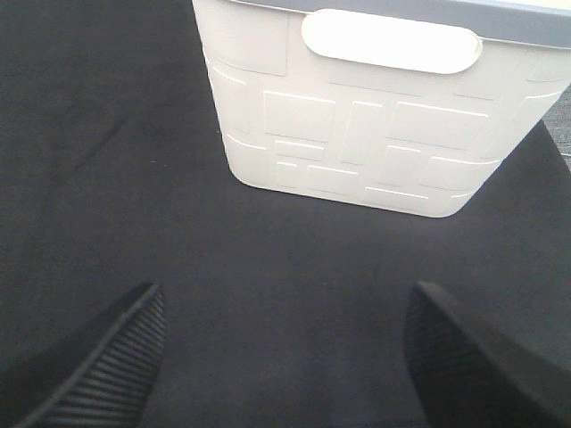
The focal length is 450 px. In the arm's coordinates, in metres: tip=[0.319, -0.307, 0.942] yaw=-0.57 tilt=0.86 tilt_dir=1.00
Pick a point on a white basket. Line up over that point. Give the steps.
White basket: at (375, 115)
Going straight down, the gripper lands at: (277, 392)
Offset right in the picture ≈ 0.060 m
Offset up in the picture ≈ 0.153 m
Picture right, in the arm's axes = (cos(yaw), sin(yaw)) = (cos(-0.57), sin(-0.57)) = (0.842, -0.540)
Picture up, in the arm's axes = (-sin(yaw), cos(yaw)) = (0.540, 0.842)
Move = offset right * picture right + offset up * picture up = 0.060 * (0.842, -0.540) + 0.153 * (0.540, 0.842) = (0.133, 0.096) m
Target = tip + move = (0.319, -0.307) + (0.133, 0.096) = (0.452, -0.211) m
Distance to move = sqrt(0.133^2 + 0.096^2) = 0.164 m
Lined up before the move (within 0.02 m)? 0.164 >= 0.02, so no
